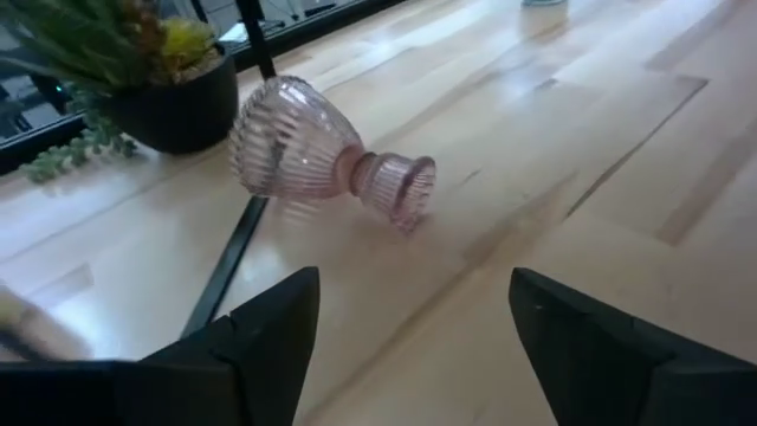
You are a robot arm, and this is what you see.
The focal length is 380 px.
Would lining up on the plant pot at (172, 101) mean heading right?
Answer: Nope.
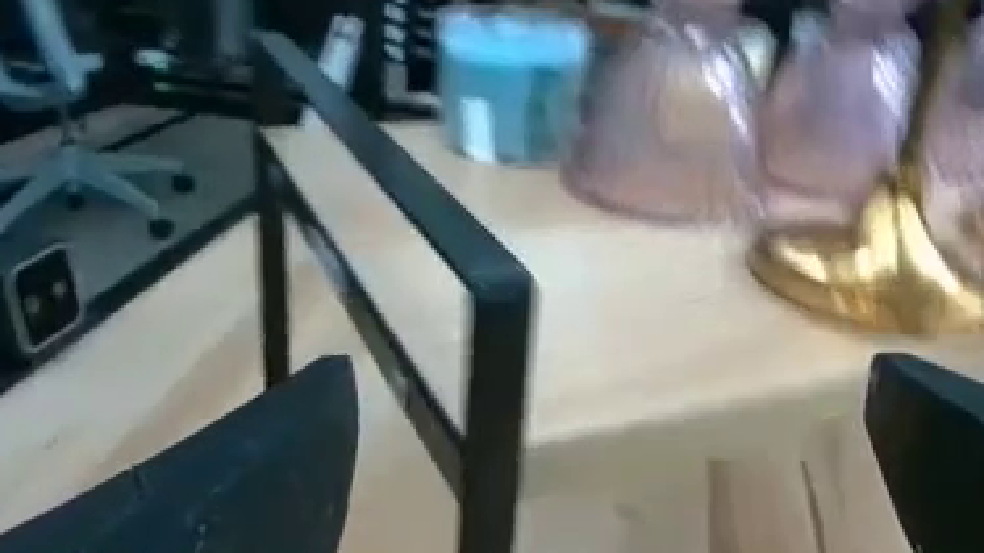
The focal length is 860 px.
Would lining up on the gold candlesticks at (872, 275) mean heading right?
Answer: Yep.
